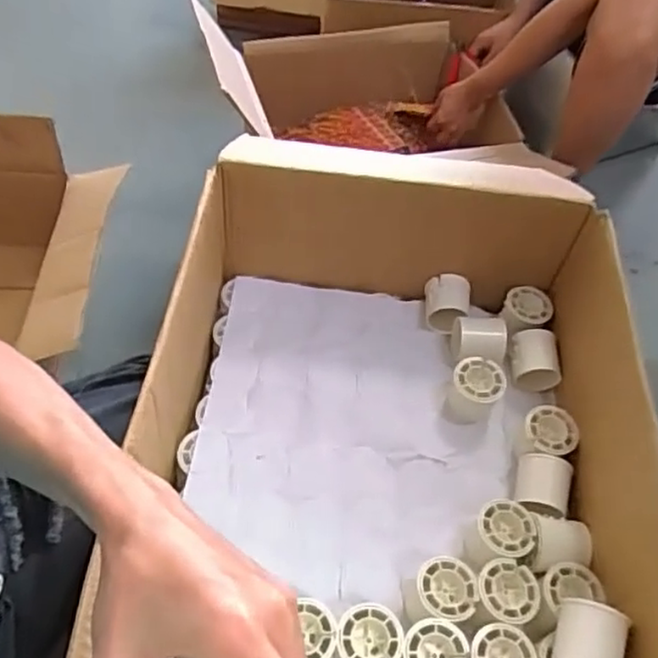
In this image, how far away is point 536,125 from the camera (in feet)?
4.372

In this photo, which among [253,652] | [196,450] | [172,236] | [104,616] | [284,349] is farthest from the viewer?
[172,236]

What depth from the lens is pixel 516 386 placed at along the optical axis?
778 mm

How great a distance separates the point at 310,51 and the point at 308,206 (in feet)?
2.196

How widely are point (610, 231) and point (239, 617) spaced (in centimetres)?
59.2

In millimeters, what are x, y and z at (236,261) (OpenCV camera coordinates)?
(-112, -82, 828)

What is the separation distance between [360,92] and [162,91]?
0.624 meters

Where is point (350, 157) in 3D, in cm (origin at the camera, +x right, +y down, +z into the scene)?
(2.9, -22.7, 89.9)

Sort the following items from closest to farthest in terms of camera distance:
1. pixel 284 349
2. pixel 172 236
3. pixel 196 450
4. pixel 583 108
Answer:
pixel 196 450 → pixel 284 349 → pixel 583 108 → pixel 172 236

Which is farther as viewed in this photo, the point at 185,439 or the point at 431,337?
the point at 431,337

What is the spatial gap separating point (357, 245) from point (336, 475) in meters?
0.271

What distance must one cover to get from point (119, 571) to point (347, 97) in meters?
1.255

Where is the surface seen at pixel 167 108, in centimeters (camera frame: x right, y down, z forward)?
(-41.8, -57.1, 175.8)

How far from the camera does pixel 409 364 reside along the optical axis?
0.795 m

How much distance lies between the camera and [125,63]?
180.9cm

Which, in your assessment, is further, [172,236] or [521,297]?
[172,236]

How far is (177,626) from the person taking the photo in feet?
0.940

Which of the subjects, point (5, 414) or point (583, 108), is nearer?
point (5, 414)

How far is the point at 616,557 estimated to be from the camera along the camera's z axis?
0.622 m

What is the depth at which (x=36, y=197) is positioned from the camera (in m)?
1.120

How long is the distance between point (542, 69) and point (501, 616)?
3.199 ft

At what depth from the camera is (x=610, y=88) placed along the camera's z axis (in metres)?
1.022

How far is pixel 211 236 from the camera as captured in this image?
31.41 inches
